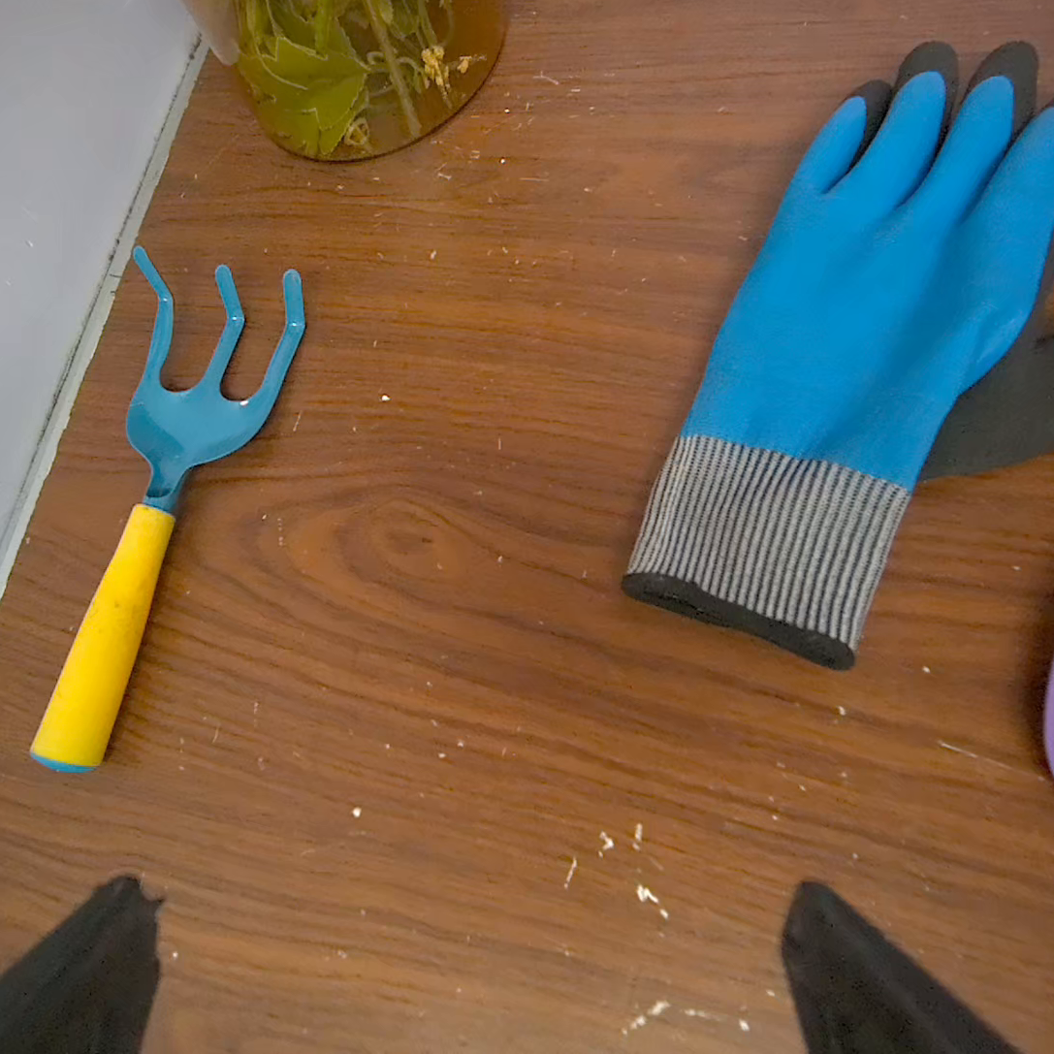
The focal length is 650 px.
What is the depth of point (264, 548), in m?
0.28
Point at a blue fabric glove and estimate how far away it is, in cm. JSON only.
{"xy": [885, 300], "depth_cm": 23.8}
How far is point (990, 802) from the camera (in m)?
0.20
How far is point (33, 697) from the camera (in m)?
0.29
